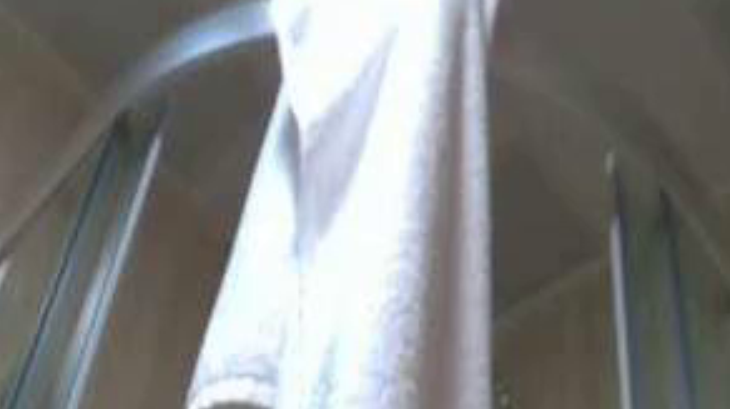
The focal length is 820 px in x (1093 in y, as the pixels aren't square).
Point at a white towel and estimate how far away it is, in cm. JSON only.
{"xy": [344, 370], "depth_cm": 46.4}
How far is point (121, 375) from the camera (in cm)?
133.9
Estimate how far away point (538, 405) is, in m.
1.430
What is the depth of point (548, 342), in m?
1.480
